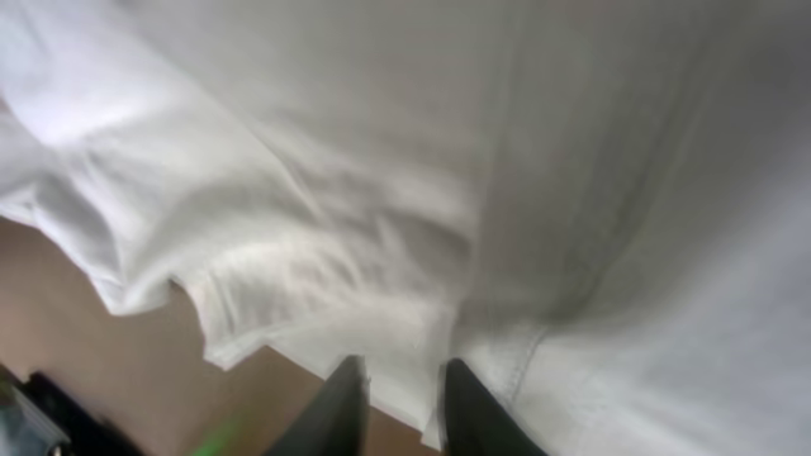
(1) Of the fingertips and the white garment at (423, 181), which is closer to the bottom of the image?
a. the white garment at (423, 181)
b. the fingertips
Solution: b. the fingertips
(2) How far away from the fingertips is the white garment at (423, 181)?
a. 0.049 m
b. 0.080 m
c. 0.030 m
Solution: a. 0.049 m
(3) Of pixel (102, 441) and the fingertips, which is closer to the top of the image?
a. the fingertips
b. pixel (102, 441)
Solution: a. the fingertips
